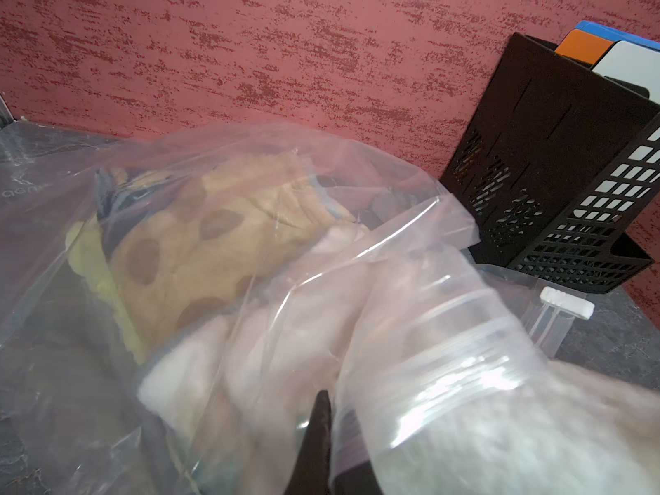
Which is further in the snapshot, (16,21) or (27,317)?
(16,21)

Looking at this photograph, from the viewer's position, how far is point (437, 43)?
43.6 cm

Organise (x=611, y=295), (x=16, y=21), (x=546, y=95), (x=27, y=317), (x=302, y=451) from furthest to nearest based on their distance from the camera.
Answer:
(x=611, y=295), (x=16, y=21), (x=546, y=95), (x=27, y=317), (x=302, y=451)

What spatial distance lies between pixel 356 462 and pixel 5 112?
29.55 inches

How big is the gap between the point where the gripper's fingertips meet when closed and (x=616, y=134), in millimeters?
403

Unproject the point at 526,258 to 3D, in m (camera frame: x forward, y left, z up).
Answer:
(0.417, -0.299, -0.015)

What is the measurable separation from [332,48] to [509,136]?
1.011 ft

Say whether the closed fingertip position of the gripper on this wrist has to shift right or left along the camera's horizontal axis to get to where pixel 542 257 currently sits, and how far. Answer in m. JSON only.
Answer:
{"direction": "right", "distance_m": 0.323}

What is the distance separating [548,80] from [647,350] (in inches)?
16.90

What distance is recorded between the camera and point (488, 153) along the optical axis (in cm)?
47.6

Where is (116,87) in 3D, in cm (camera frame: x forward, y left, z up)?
(46.8, 35.9, 25.3)

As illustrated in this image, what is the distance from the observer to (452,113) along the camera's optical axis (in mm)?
514

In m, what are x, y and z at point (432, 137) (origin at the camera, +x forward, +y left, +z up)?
(0.546, -0.204, 0.205)

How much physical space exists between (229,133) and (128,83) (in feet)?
0.557

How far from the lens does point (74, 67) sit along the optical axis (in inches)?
17.55

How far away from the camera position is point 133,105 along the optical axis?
0.489m

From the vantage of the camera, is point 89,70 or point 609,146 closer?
point 609,146

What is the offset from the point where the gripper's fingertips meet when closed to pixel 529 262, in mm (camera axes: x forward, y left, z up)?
(324, -303, 29)

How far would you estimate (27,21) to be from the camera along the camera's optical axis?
0.405m

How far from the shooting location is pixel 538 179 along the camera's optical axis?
1.250 feet

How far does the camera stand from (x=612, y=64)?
31.3cm

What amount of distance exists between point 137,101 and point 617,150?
68.8cm

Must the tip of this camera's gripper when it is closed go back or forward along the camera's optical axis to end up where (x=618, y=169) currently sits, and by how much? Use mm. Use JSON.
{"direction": "forward", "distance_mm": 213}

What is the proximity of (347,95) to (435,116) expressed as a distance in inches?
6.78

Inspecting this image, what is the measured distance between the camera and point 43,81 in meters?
0.460

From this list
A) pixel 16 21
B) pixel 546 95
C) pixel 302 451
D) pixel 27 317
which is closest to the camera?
pixel 302 451
